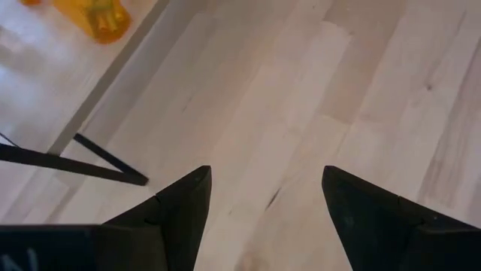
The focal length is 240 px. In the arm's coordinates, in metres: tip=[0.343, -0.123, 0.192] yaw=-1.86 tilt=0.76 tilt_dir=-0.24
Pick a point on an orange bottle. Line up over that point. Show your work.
Orange bottle: at (101, 16)
Spot straight below the gripper: (258, 220)
Error right in the picture ≈ -0.122 m
Error up in the picture ≈ 0.136 m
Picture right, in the arm's axes = (cos(yaw), sin(yaw)) = (cos(-1.86), sin(-1.86)) = (-0.285, -0.958)
Picture up, in the arm's axes = (-sin(yaw), cos(yaw)) = (0.958, -0.285)
Move = error right × picture right + error up × picture up = -0.122 × (-0.285, -0.958) + 0.136 × (0.958, -0.285) = (0.165, 0.078) m
Target = tip + move = (0.343, -0.123) + (0.165, 0.078) = (0.508, -0.045) m
Length of the move = √(0.165² + 0.078²) = 0.183 m
Lined up before moving (within 0.02 m)? 0.183 ≥ 0.02, so no
